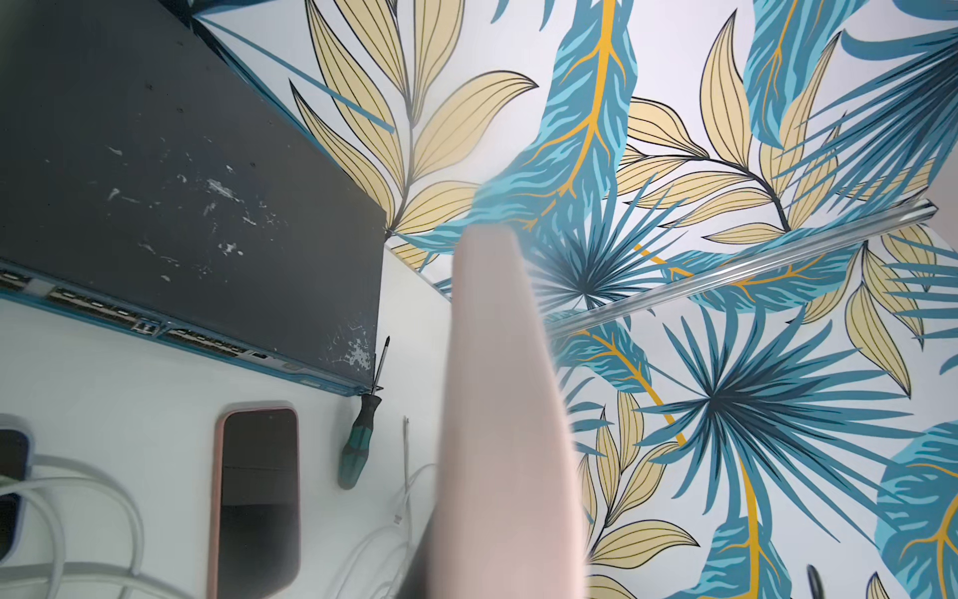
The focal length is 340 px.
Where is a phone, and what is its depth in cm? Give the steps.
Pixel: (254, 539)
Edge pixels: (212, 501), (299, 504)
Size in pixels = √((299 − 212)² + (504 − 501)²) = 87 px
Actual size ≈ 7.5 cm
Depth = focal length × actual size / size in pixels = 340 × 7.5 / 87 = 29.3 cm
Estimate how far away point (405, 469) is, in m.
0.488
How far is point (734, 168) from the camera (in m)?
0.594
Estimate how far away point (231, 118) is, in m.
0.361
